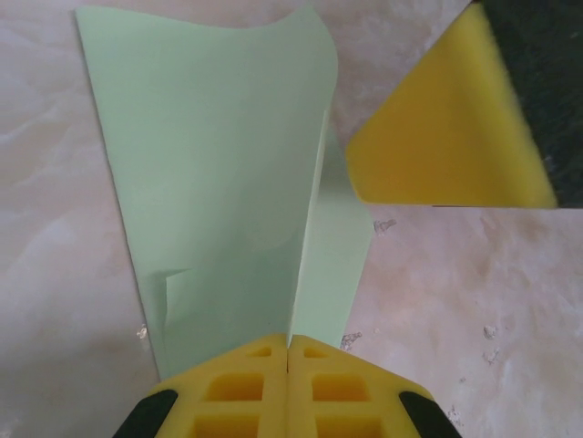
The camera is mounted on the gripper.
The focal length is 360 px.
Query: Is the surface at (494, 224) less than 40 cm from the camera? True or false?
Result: true
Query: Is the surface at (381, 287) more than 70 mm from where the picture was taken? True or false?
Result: true
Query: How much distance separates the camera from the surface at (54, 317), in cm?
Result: approx. 9.0 cm
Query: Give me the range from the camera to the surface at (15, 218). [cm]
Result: approx. 9.3 cm
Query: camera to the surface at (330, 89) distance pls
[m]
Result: approx. 0.171 m
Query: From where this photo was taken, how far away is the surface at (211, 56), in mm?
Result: approx. 144 mm
